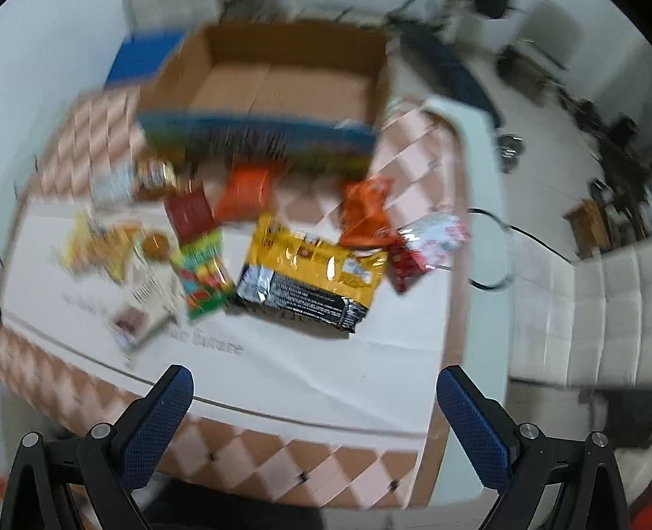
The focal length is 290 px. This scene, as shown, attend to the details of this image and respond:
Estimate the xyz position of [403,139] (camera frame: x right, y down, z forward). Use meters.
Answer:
(0.114, -0.183, 0.394)

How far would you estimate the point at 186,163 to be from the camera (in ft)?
1.185

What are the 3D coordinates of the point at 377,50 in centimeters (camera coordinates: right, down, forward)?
(8.4, -33.6, 36.7)

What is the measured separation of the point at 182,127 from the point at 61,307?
1.013 ft

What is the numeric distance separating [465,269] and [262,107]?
369 mm

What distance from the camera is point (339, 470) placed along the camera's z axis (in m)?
0.277

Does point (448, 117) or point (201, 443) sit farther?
point (448, 117)

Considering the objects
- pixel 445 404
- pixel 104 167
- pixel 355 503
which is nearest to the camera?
pixel 445 404

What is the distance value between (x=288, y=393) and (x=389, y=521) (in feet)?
3.235

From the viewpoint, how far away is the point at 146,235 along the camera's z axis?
328mm

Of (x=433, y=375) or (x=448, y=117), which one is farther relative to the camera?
(x=448, y=117)

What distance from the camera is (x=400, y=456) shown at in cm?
28.4

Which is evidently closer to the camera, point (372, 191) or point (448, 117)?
point (372, 191)

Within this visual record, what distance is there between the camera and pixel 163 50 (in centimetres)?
67.2

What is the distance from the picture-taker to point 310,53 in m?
0.395

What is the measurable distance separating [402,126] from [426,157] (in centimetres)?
6.3

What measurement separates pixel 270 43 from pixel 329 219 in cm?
32.6

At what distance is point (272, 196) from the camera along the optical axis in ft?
1.174

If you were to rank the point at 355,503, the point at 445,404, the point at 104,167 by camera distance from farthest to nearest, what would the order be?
the point at 104,167 → the point at 355,503 → the point at 445,404

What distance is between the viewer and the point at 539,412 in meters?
0.907

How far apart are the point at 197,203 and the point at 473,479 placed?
1.657 ft

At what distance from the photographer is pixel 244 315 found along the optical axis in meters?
0.318

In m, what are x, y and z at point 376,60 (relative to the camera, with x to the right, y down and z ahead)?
(0.083, -0.330, 0.387)
